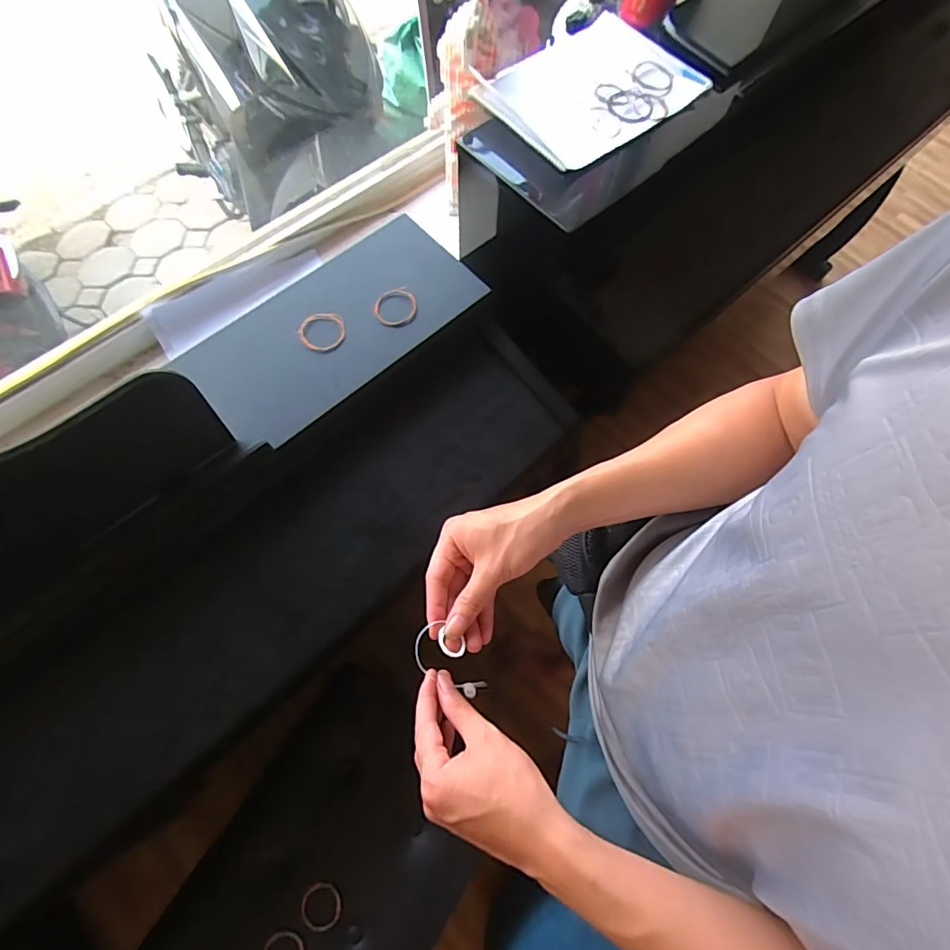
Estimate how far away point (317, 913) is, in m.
0.712
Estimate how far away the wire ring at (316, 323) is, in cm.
65.1
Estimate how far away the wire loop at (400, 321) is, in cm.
66.8
